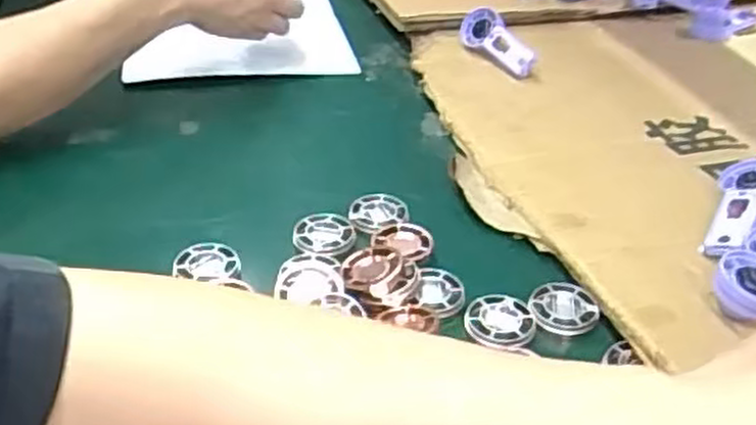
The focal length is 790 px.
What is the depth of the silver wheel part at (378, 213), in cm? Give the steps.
Endpoints: (349, 220), (404, 202)
True size ~ 3.9 cm
Size in the image = sqrt((404 - 349)**2 + (220 - 202)**2) = 58 px
Depth = focal length * true size / size in the image = 790 * 3.9 / 58 = 53.1 cm
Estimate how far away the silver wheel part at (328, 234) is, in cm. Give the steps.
Endpoints: (292, 230), (356, 237)
True size ~ 4.2 cm
Size in the image = sqrt((356 - 292)**2 + (237 - 230)**2) = 64 px
Depth = focal length * true size / size in the image = 790 * 4.2 / 64 = 51.8 cm
